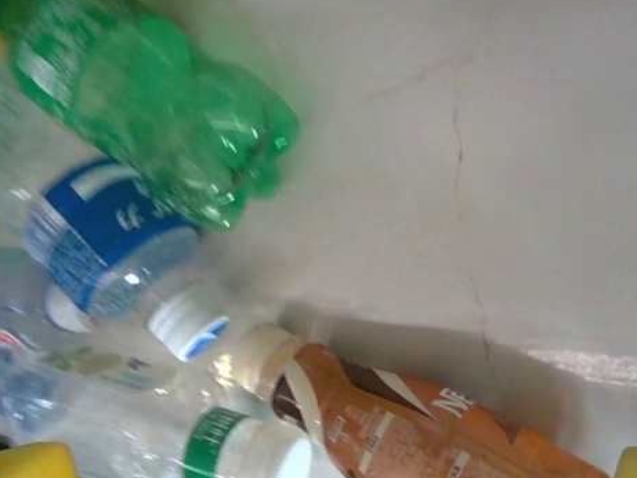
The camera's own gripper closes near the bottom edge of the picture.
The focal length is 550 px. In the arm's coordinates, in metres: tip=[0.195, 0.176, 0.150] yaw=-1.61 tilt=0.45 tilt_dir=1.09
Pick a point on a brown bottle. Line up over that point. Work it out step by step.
Brown bottle: at (464, 477)
Where the gripper would land: (484, 275)
Offset right in the picture ≈ 0.006 m, after correcting for the viewing angle (in raw pixels, the point is left of the landing spot)
Offset up in the picture ≈ -0.059 m
Picture right, in the arm's axes = (cos(yaw), sin(yaw)) = (cos(-1.61), sin(-1.61)) = (-0.039, -0.999)
Picture up, in the arm's axes = (-sin(yaw), cos(yaw)) = (0.999, -0.039)
Move = offset right × picture right + offset up × picture up = 0.006 × (-0.039, -0.999) + (-0.059) × (0.999, -0.039) = (-0.059, -0.004) m
New position = tip + move = (0.195, 0.176) + (-0.059, -0.004) = (0.136, 0.172) m
Distance to move = √((-0.059)² + (-0.004)²) = 0.059 m
Already lined up (within 0.02 m)? 0.059 ≥ 0.02, so no
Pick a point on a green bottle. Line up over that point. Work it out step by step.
Green bottle: at (134, 84)
Where the gripper would land: (484, 275)
Offset right in the picture ≈ -0.122 m
Offset up in the picture ≈ 0.071 m
Picture right, in the arm's axes = (cos(yaw), sin(yaw)) = (cos(-1.61), sin(-1.61)) = (-0.039, -0.999)
Picture up, in the arm's axes = (-sin(yaw), cos(yaw)) = (0.999, -0.039)
Move = offset right × picture right + offset up × picture up = -0.122 × (-0.039, -0.999) + 0.071 × (0.999, -0.039) = (0.076, 0.119) m
New position = tip + move = (0.195, 0.176) + (0.076, 0.119) = (0.271, 0.295) m
Distance to move = √(0.076² + 0.119²) = 0.141 m
Already lined up (within 0.02 m)? 0.141 ≥ 0.02, so no
